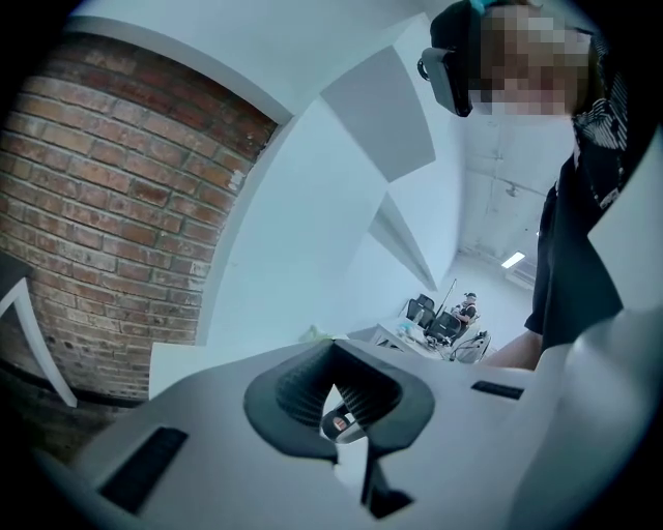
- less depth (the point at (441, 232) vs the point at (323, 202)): The point at (323, 202).
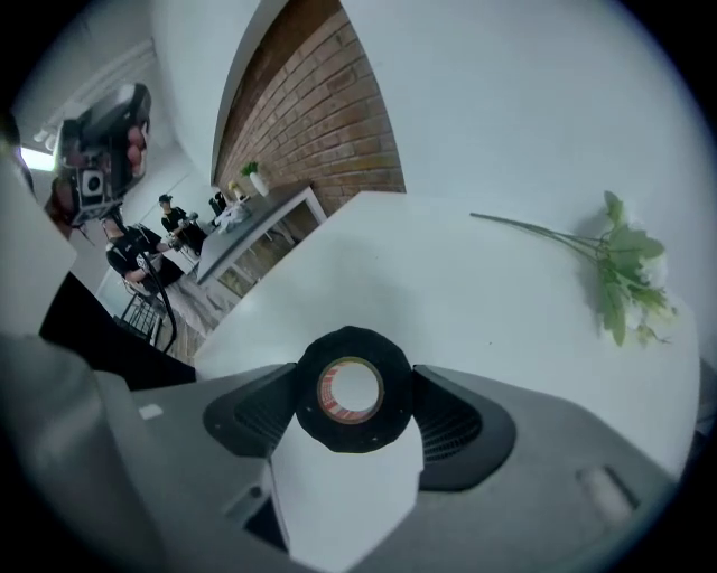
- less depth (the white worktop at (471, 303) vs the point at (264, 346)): The white worktop at (471, 303).
